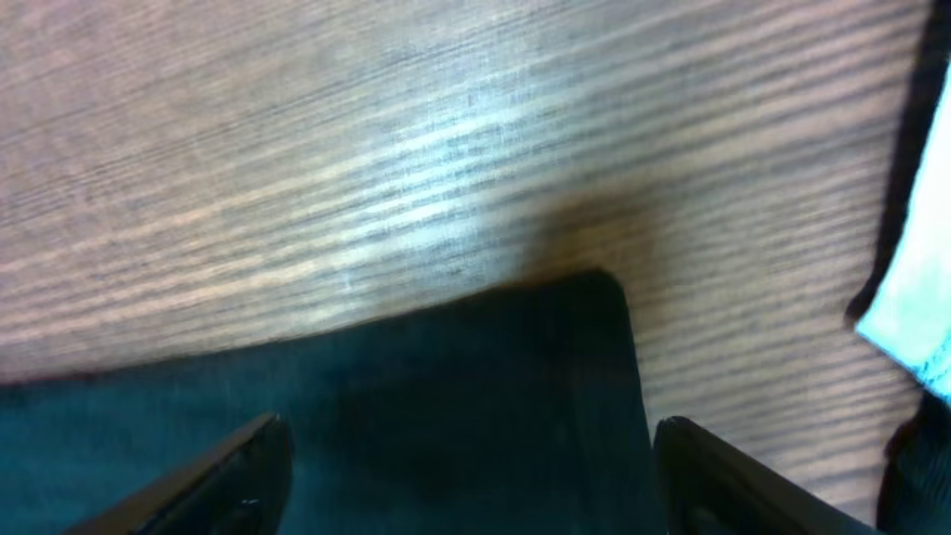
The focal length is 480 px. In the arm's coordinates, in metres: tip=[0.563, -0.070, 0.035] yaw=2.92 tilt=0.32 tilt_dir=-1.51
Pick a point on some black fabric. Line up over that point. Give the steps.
Black fabric: at (461, 407)
Going straight down, the gripper lands at: (483, 376)
Gap right in the picture ≈ -0.006 m
Gap up in the picture ≈ -0.010 m
Picture right, in the arm's axes = (cos(yaw), sin(yaw)) = (cos(2.92), sin(2.92)) = (-0.976, 0.220)
Picture up, in the arm's axes = (-sin(yaw), cos(yaw)) = (-0.220, -0.976)
Move = gap right × picture right + gap up × picture up = -0.006 × (-0.976, 0.220) + (-0.010) × (-0.220, -0.976) = (0.008, 0.008) m
Goal = tip + move = (0.563, -0.070) + (0.008, 0.008) = (0.571, -0.062) m
Length of the move = √(0.008² + 0.008²) = 0.011 m
Lined up to begin with (within 0.02 m)? 0.011 < 0.02, so yes
